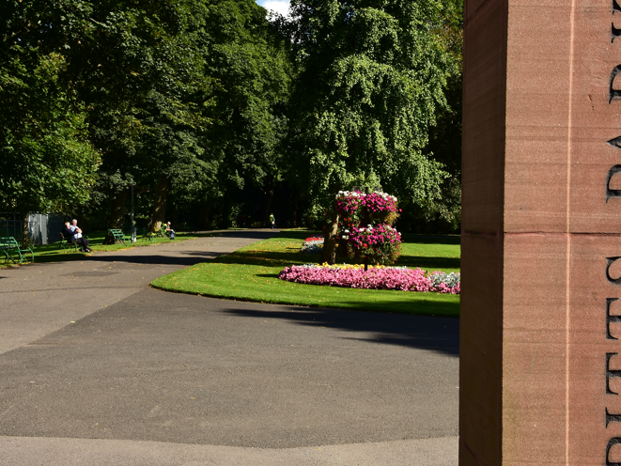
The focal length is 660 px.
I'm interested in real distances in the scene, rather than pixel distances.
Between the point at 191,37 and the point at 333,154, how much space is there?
15.5 metres

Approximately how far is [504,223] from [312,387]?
4117 mm

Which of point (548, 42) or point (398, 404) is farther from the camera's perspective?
point (398, 404)

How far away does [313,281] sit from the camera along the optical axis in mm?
17078

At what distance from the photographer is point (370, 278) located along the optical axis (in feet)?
54.7

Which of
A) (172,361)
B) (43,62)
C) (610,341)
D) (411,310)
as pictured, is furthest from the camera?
(43,62)

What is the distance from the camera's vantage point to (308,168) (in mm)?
21689

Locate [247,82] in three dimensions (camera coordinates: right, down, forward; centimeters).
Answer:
(-370, -888, 3914)

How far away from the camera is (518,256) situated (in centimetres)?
293

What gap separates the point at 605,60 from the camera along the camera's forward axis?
290 centimetres

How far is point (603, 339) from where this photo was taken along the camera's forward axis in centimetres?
291

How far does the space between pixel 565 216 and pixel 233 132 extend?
139ft

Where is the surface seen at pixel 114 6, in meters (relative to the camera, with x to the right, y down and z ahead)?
(-5.15, -5.95, 17.48)

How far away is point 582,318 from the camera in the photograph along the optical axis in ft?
9.55

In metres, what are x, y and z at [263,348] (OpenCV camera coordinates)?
(-0.61, 1.49, 8.59)

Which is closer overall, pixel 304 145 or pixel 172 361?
pixel 172 361

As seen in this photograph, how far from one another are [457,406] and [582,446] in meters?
3.18

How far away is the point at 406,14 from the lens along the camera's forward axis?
21.2 m

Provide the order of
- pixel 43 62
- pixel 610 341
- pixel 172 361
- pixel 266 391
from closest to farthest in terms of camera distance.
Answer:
pixel 610 341, pixel 266 391, pixel 172 361, pixel 43 62

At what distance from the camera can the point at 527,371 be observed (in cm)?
293

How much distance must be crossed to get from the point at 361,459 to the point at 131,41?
15065mm

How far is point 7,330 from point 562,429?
29.2ft

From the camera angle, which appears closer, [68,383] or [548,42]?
[548,42]
